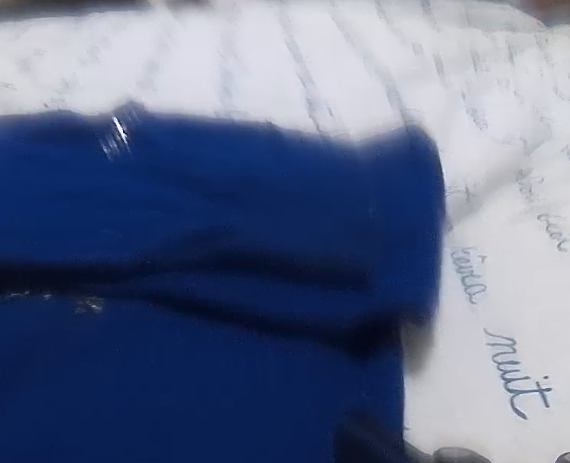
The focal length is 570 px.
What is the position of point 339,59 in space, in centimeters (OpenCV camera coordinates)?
(5.5, -15.9, 51.7)

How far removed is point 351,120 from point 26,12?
57.6cm

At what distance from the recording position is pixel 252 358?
188 millimetres

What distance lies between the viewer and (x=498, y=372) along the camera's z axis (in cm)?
19.9

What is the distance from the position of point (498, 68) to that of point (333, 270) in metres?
0.428

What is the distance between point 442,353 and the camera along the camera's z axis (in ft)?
0.676

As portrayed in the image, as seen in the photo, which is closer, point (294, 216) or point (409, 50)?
point (294, 216)

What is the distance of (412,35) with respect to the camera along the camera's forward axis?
2.050ft

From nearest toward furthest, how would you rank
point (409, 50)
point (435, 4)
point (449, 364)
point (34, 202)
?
point (449, 364) → point (34, 202) → point (409, 50) → point (435, 4)

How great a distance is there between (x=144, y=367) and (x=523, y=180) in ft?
0.851

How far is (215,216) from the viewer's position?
24.1 centimetres

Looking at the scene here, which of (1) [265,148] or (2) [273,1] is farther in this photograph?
(2) [273,1]

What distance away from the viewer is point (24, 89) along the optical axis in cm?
43.6

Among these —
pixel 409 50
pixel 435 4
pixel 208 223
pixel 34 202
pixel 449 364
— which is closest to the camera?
pixel 449 364

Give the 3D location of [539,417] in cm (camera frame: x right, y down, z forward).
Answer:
(9.3, 6.2, 18.1)

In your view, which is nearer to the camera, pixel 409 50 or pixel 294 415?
pixel 294 415

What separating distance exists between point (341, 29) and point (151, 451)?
0.569 meters

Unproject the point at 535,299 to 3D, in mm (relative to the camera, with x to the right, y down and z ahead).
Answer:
(113, 27, 237)

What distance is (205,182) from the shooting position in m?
0.276

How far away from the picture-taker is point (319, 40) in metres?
0.579

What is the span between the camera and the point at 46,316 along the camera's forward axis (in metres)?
0.196

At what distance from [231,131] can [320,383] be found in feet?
0.656

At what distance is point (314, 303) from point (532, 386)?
0.089 meters
